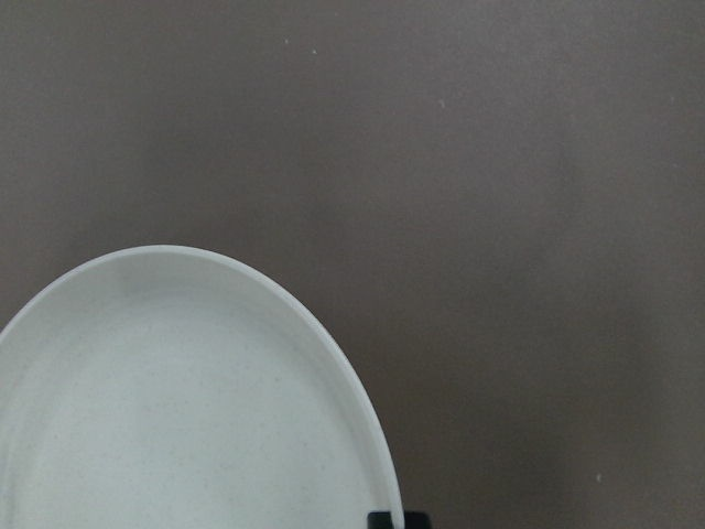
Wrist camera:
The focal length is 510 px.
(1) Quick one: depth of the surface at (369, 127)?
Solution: 21.9 cm, roughly.
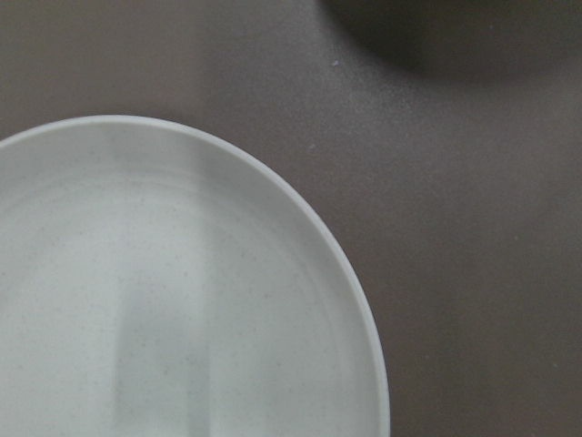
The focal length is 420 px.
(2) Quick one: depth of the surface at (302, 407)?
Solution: 15.1 cm, roughly.
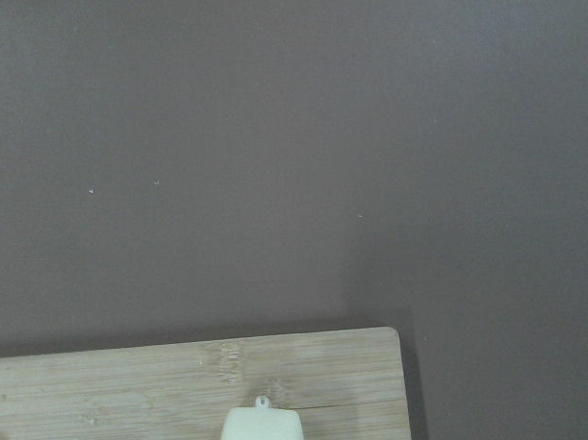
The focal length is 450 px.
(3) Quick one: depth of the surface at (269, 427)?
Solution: 18.9 cm, roughly.
